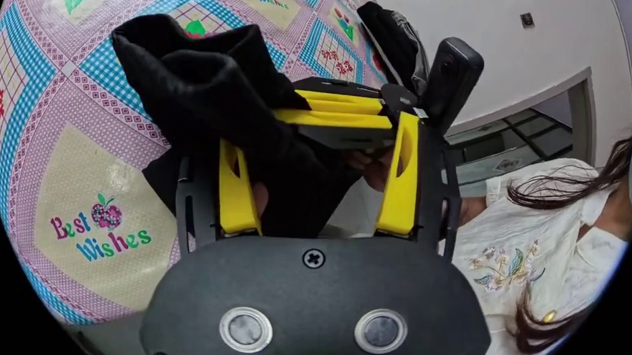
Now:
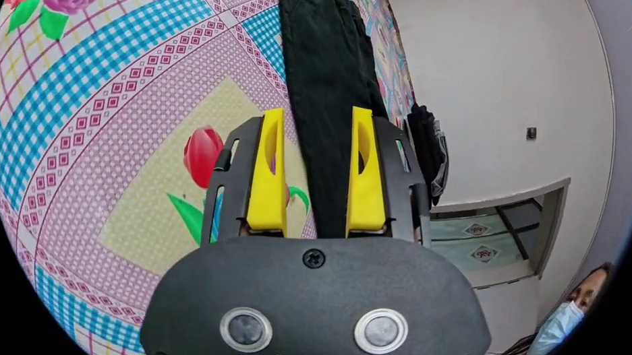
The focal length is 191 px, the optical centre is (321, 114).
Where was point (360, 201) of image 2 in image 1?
moved
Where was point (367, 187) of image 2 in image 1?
moved
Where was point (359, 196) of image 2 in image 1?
moved
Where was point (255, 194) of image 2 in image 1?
moved
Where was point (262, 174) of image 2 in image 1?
moved
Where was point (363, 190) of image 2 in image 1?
moved
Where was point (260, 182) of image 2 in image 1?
moved
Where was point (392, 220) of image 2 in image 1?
on the gripper
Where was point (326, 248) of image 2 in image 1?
on the gripper
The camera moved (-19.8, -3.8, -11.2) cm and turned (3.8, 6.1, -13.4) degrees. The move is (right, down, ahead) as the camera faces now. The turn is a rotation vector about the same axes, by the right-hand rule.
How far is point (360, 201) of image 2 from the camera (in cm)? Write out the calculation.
In image 1: it moved, so can't triangulate
Depth by eye ~ 7.1 cm
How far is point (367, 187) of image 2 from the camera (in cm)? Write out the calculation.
In image 1: it moved, so can't triangulate
Depth by eye ~ 7.5 cm
